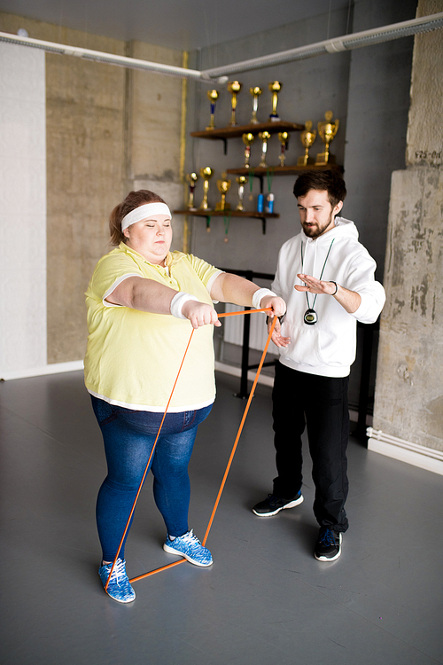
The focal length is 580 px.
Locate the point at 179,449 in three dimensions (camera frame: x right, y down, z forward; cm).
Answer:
(-16, 45, 224)

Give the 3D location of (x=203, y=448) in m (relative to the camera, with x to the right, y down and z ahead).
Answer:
(-0.12, 0.76, 3.82)

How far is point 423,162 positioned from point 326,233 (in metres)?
1.39

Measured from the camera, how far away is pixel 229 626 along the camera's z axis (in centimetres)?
209

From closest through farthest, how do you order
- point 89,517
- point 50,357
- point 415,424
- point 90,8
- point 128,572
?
point 128,572, point 89,517, point 415,424, point 90,8, point 50,357

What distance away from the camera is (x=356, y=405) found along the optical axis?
15.0 ft

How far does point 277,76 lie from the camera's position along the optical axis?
16.8 feet

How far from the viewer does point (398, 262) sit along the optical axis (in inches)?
146

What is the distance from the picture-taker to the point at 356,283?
240cm

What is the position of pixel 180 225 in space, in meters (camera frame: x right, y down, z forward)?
(-0.44, -1.14, 6.22)

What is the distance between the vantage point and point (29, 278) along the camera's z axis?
5.39 m

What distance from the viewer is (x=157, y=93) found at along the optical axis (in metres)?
5.85

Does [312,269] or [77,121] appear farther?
[77,121]

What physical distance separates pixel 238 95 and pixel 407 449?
12.0ft

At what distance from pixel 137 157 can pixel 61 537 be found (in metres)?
4.13

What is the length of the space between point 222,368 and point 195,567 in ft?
11.6

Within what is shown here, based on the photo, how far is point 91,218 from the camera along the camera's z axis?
567 cm

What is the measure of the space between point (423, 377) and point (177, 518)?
76.5 inches

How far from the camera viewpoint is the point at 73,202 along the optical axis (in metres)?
5.52

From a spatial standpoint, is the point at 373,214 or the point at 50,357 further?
the point at 50,357

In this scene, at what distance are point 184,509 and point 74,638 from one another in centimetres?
65

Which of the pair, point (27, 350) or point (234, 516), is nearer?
point (234, 516)

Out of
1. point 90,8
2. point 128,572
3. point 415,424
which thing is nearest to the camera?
point 128,572
